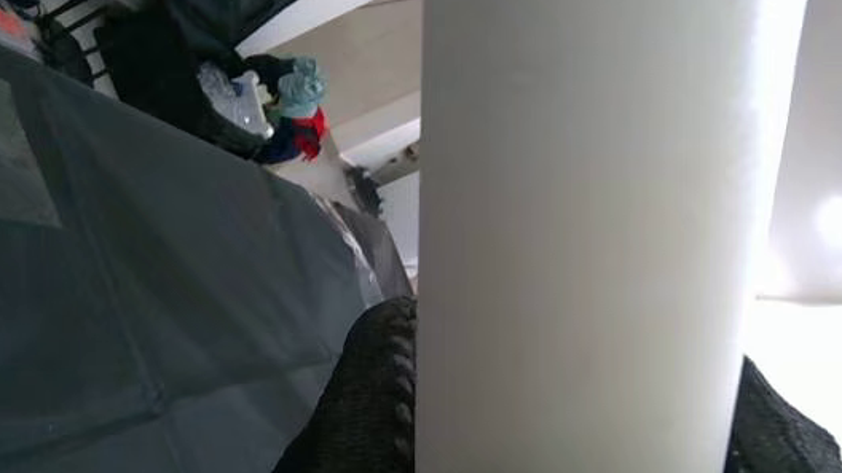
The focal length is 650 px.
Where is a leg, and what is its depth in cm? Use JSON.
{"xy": [582, 244], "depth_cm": 5.2}
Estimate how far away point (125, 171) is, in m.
0.269
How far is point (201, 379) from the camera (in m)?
0.267
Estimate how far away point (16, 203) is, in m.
0.204
